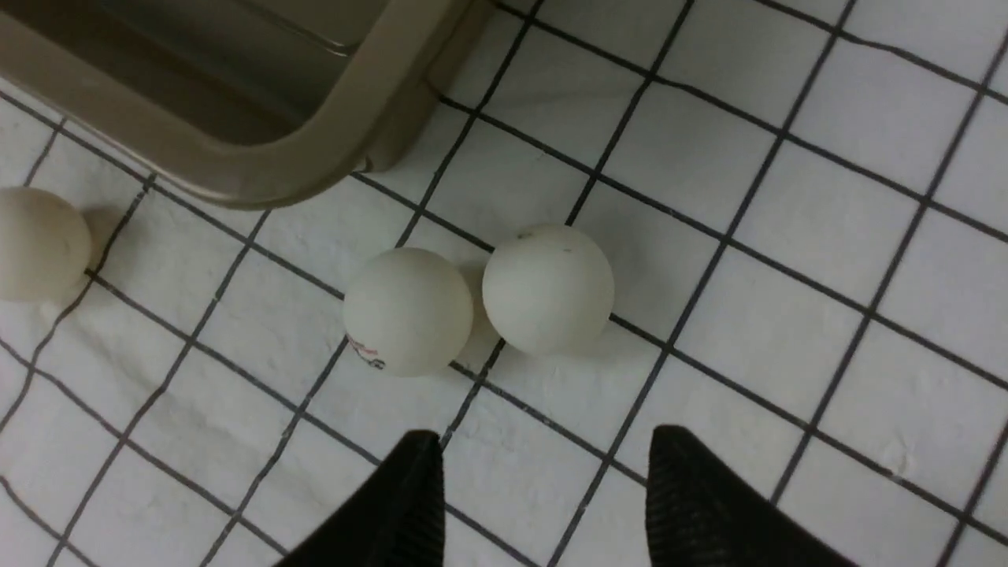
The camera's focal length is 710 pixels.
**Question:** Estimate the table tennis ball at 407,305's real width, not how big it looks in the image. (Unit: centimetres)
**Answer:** 3.8

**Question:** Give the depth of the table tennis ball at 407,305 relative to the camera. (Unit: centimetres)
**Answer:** 20.6

